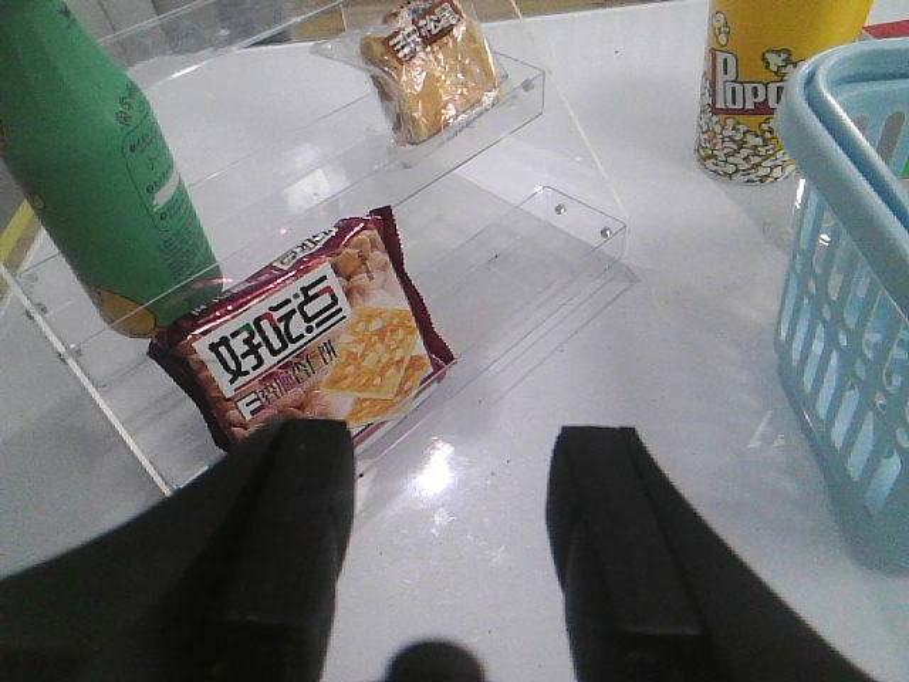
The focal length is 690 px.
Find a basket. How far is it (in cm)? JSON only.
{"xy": [857, 290], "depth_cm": 31.7}
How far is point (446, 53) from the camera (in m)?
0.44
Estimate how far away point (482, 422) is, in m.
0.43
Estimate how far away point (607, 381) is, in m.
0.45
